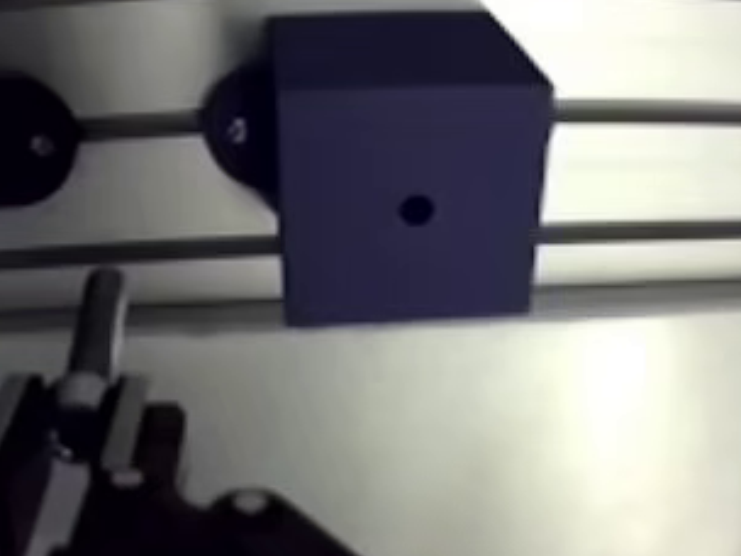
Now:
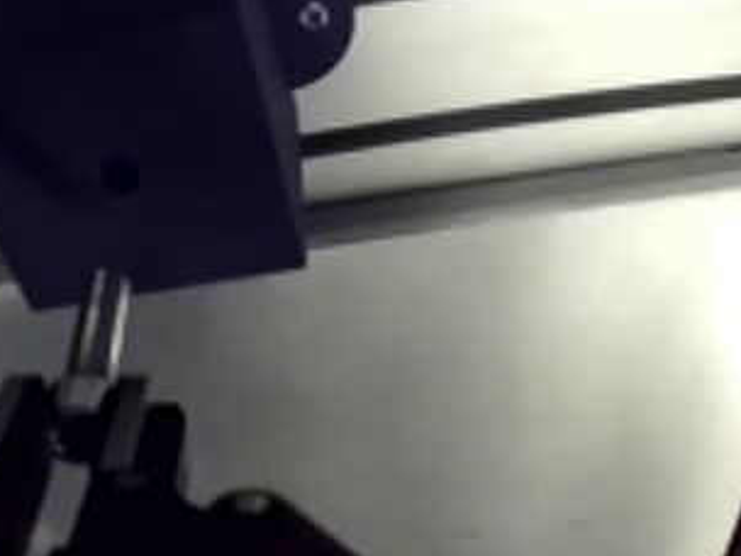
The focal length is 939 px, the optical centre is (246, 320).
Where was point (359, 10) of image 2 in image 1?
[557, 127]
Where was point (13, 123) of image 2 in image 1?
[347, 147]
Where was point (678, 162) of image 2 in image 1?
out of view
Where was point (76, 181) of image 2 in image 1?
[379, 209]
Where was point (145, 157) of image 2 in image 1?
[442, 198]
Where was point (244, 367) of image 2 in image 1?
[369, 435]
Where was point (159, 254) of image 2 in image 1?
[420, 287]
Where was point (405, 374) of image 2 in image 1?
[502, 455]
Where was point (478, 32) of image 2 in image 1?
[629, 159]
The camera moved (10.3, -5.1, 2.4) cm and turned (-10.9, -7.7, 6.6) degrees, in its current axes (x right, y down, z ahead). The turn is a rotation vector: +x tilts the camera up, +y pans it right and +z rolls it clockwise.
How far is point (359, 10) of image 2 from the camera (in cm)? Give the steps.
Same point in image 1: (557, 127)
Lens distortion: too large to triangulate
Depth ≈ 25.5 cm
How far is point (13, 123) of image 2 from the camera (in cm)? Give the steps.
Same point in image 1: (347, 147)
Lens distortion: too large to triangulate
Depth ≈ 20.3 cm
